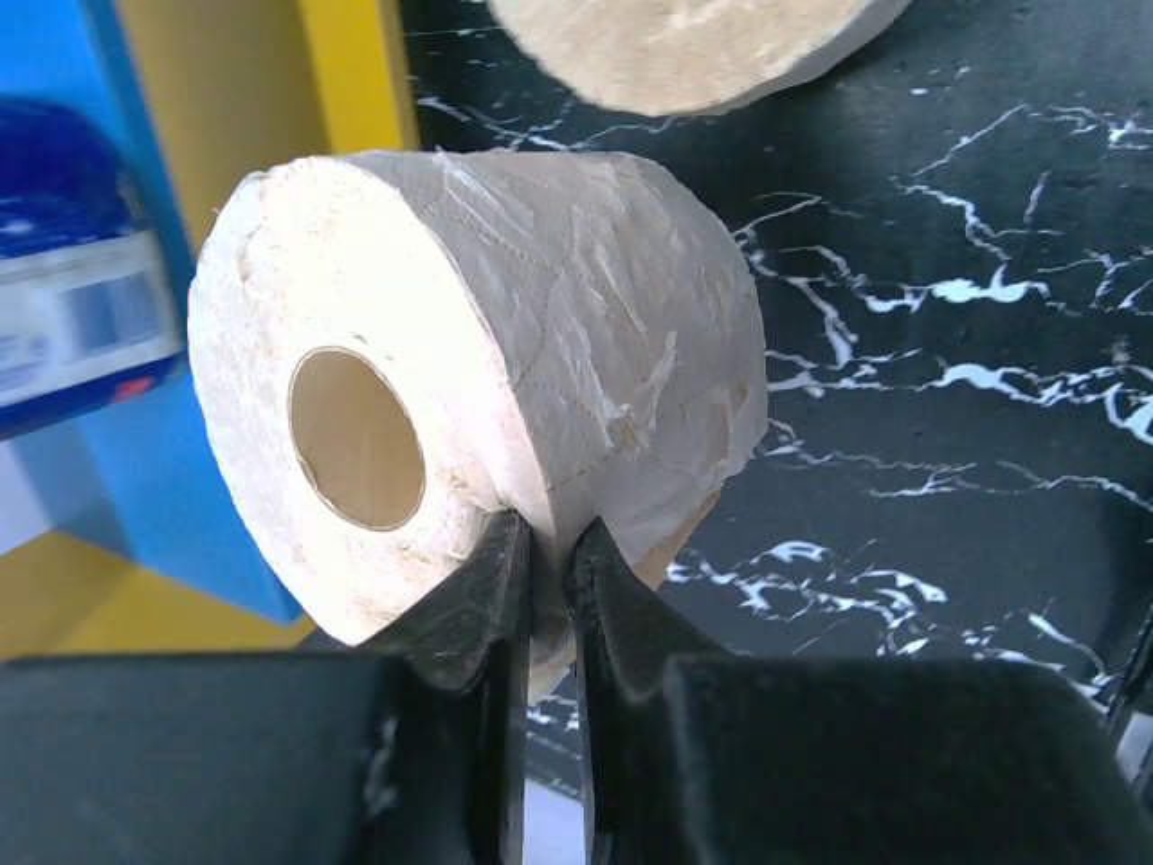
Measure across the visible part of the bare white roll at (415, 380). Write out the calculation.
True size ≈ 15.1 cm
Opposite edges: (207, 430), (756, 300)
Apparent size = √((756 − 207)² + (430 − 300)²) = 564 px
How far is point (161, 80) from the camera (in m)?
0.391
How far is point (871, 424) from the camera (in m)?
0.294
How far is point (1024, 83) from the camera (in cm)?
22.1
